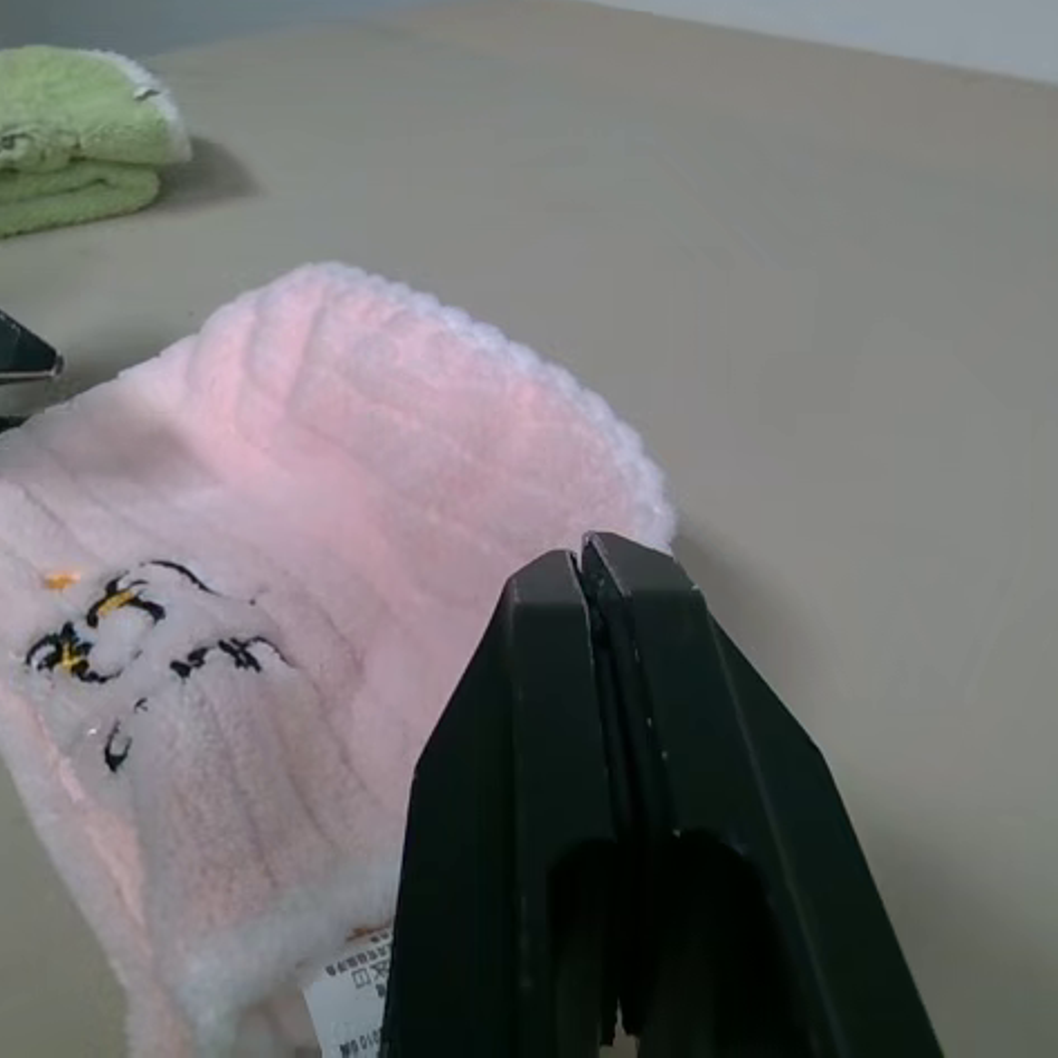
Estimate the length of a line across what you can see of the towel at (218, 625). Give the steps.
True size ≈ 12.5 cm
Edge pixels: (52, 855), (449, 308)
Size in the image = √((449 - 52)² + (855 - 308)²) = 676 px
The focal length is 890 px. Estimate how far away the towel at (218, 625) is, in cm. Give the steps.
Depth = focal length · true size / size in the image = 890 · 12.5 / 676 = 16.5 cm
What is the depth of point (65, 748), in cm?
13.3
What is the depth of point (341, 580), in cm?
17.1
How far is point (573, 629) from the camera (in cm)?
7.3
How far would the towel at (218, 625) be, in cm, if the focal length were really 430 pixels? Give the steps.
Depth = focal length · true size / size in the image = 430 · 12.5 / 676 = 8.0 cm
